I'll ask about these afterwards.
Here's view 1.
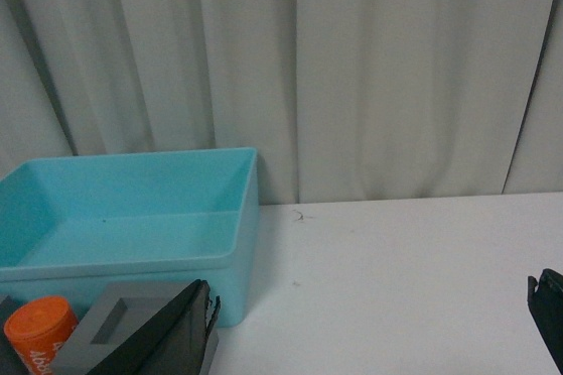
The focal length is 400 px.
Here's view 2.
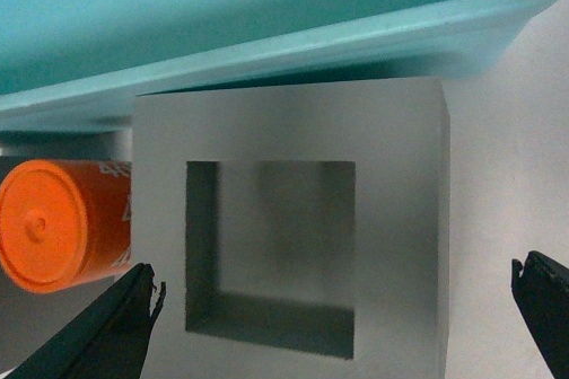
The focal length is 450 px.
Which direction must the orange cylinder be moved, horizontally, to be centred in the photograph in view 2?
right
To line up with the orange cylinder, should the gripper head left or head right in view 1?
left
